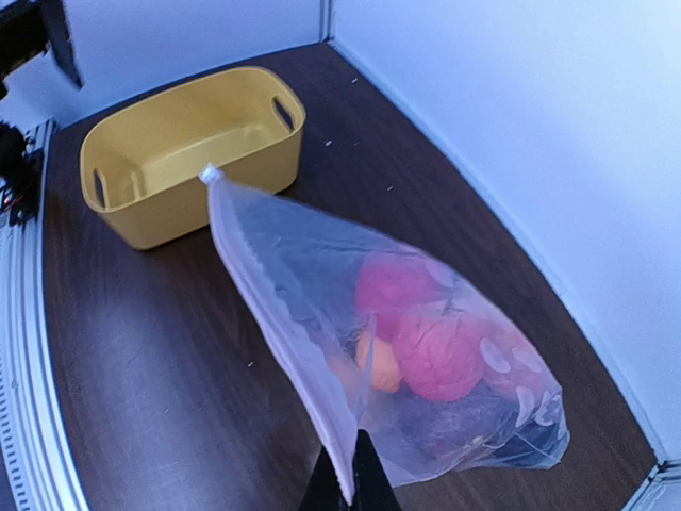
depth at pixel [196, 429]	35 centimetres
depth at pixel [341, 130]	62 centimetres
depth at pixel [150, 106]	48 centimetres
depth at pixel [113, 198]	46 centimetres
